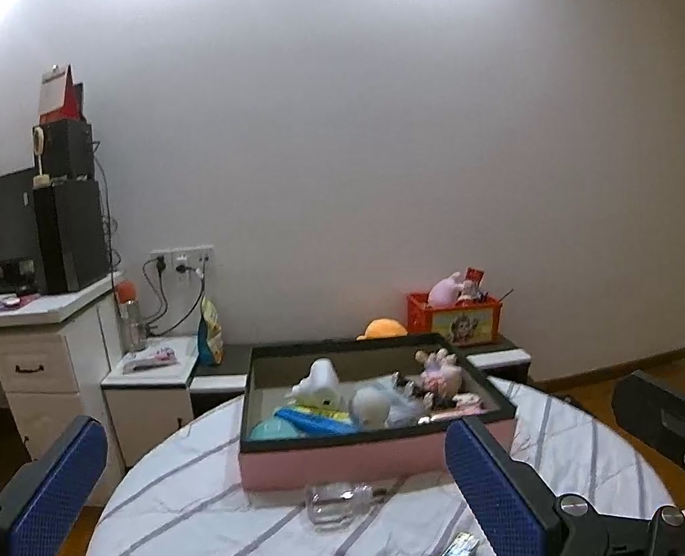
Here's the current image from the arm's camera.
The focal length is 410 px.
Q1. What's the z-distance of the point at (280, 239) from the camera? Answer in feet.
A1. About 4.8 ft.

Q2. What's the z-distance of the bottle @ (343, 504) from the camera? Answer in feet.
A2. About 1.0 ft.

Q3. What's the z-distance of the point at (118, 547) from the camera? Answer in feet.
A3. About 0.8 ft.

